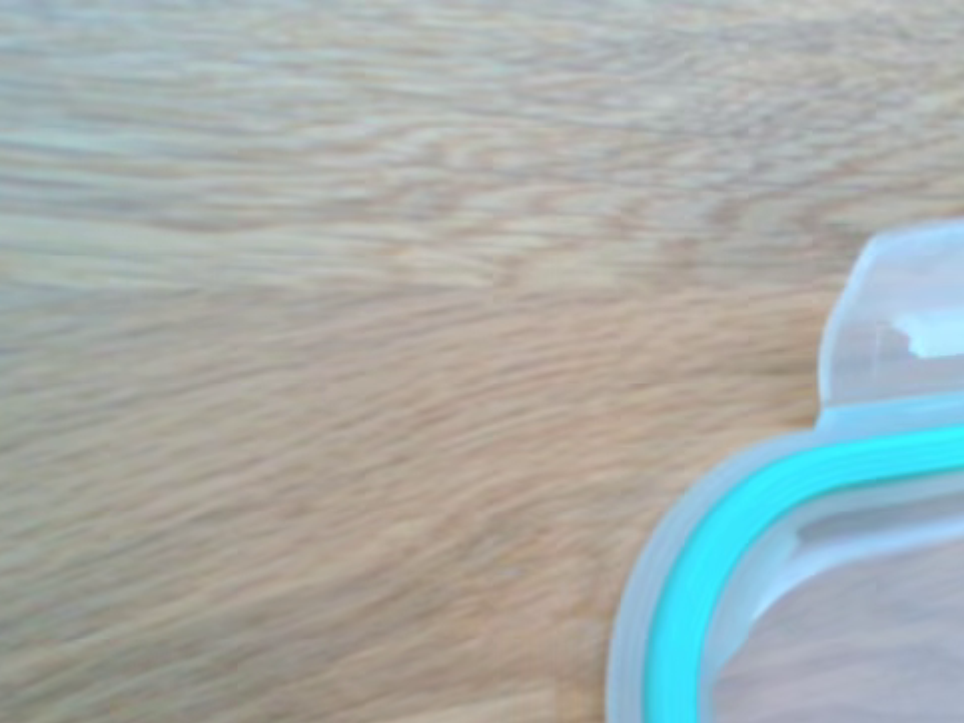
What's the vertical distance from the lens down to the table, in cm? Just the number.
13.6
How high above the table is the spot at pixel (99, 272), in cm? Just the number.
0.0
